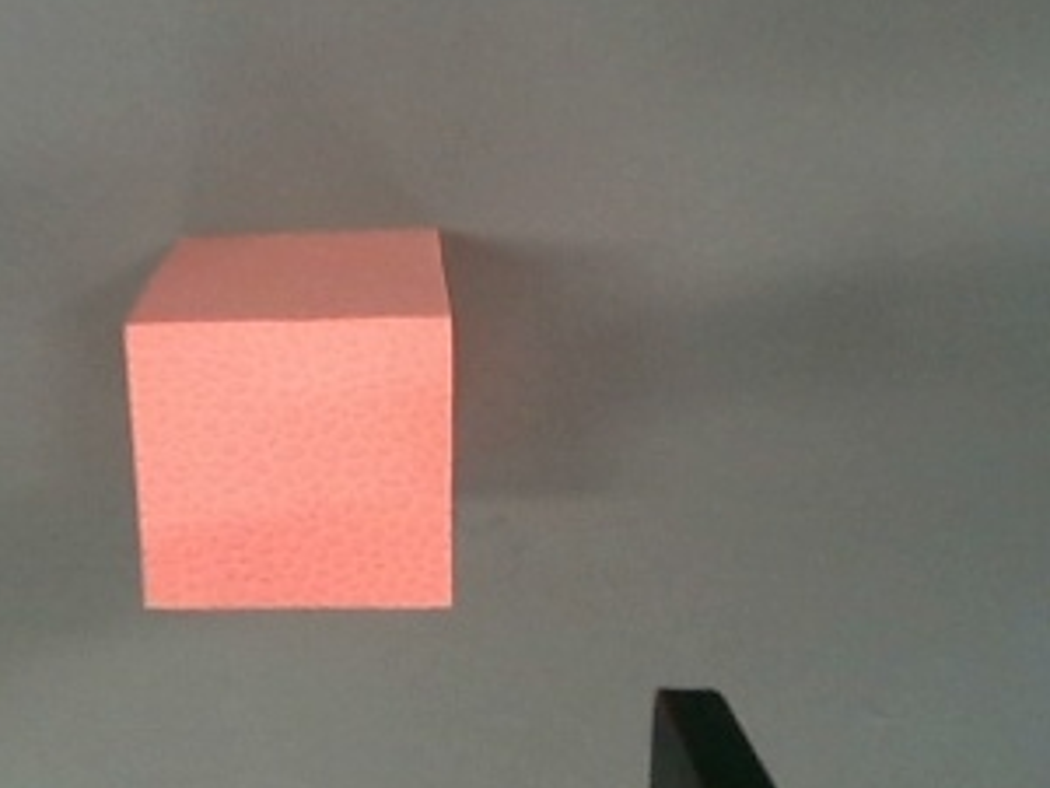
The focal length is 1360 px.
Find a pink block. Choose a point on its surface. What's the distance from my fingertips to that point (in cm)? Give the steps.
Where the fingertips would meet: at (254, 766), depth ≈ 16.4 cm
Pink block: at (285, 351), depth ≈ 24.2 cm
Ahead = object depth - fingertip depth = 24.2 - 16.4 = 7.8 cm
Right of the fingertips ≈ 0.1 cm
Down from the fingertips ≈ -4.5 cm
Distance = √(ahead² + right² + down²) = √(7.8² + 0.1² + (-4.5)²) = 9.0 cm
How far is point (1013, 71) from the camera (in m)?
0.286
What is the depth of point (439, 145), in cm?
29.6
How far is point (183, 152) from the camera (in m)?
0.299
